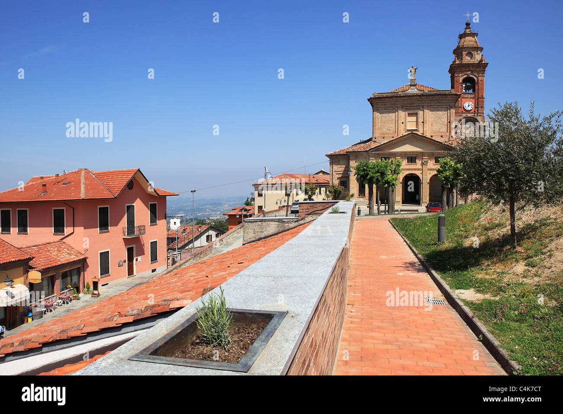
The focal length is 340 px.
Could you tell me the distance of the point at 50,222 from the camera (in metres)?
24.1

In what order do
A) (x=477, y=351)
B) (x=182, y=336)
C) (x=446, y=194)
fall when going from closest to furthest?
(x=182, y=336)
(x=477, y=351)
(x=446, y=194)

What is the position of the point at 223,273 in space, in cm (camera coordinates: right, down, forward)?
(-89, 102, 529)

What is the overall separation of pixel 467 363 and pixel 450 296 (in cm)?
281

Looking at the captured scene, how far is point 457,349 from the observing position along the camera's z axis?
4.90 meters

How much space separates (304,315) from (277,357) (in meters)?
0.61

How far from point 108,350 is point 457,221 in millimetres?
15026

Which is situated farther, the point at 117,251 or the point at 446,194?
the point at 446,194

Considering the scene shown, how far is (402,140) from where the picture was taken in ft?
141

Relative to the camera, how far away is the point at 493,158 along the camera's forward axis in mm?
8992

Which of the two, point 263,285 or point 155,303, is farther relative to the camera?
point 155,303

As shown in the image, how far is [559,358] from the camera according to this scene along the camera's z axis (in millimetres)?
4238

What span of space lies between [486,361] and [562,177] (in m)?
6.07

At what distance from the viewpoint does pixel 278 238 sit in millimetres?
9367

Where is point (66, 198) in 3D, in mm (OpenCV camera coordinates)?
(-14334, -563, 22969)

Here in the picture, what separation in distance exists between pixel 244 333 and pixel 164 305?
5.74 ft

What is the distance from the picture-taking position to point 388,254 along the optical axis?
11359 mm

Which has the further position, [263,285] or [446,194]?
[446,194]

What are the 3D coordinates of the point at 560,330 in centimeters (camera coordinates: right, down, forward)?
(405, 179, 500)

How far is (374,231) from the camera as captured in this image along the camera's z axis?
57.0 feet

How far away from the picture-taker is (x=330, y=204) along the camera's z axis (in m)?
15.1

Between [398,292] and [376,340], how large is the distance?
264 centimetres
